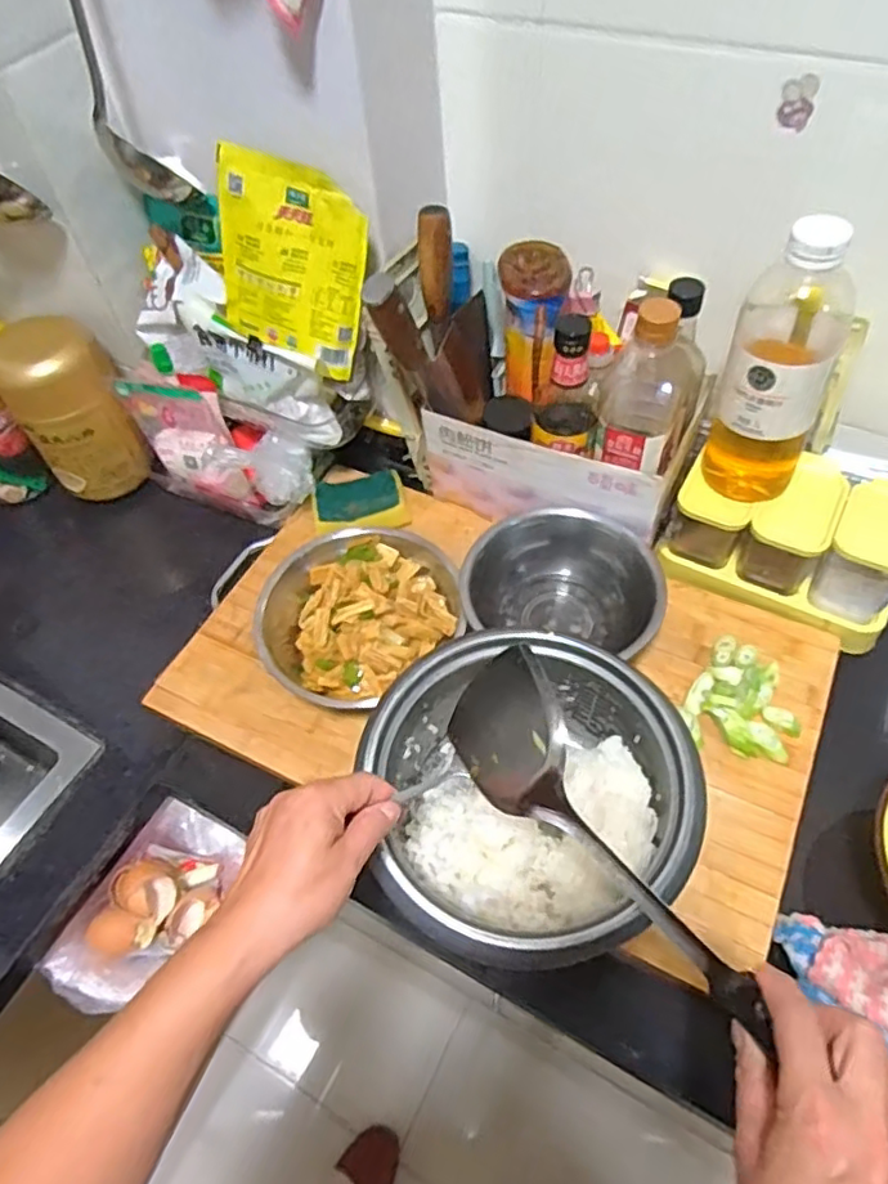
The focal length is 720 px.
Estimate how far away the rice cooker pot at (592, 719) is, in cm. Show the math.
Edge pixels: (353, 765), (702, 765)
Real size ≈ 25.7 cm
Size in pixels = 702 - 353 = 349 px
Distance from the camera = focal length * real size / size in pixels = 720 * 25.7 / 349 = 53.0 cm
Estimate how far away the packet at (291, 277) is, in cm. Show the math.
Edge pixels: (220, 142), (347, 380)
Real size ≈ 24.9 cm
Size in pixels = sqrt((347 - 220)^2 + (380 - 142)^2) = 270 px
Distance from the camera = focal length * real size / size in pixels = 720 * 24.9 / 270 = 66.4 cm
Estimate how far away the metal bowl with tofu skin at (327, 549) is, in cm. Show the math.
Edge pixels: (252, 620), (459, 619)
Real size ≈ 19.5 cm
Size in pixels = sqrt((459 - 252)^2 + (620 - 619)^2) = 207 px
Distance from the camera = focal length * real size / size in pixels = 720 * 19.5 / 207 = 67.8 cm
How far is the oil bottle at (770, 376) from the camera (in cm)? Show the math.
Edge pixels: (834, 215), (727, 498)
Real size ≈ 25.3 cm
Size in pixels = sqrt((834 - 727)^2 + (498 - 215)^2) = 303 px
Distance from the camera = focal length * real size / size in pixels = 720 * 25.3 / 303 = 60.1 cm
